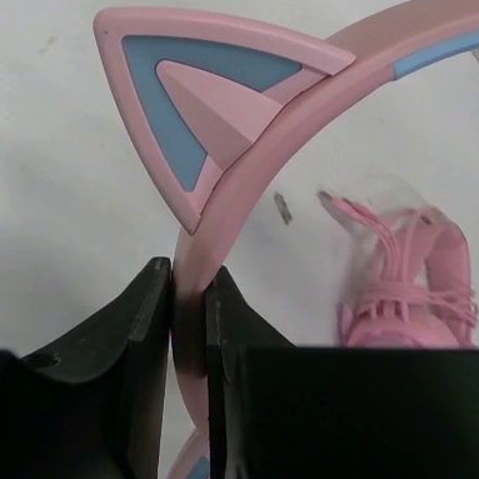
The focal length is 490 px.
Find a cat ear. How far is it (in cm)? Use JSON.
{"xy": [200, 80], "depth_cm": 10.1}
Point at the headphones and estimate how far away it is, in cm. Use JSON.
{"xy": [223, 94], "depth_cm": 10.2}
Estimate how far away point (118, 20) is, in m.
0.096
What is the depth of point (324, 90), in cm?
10.1
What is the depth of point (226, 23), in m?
0.096
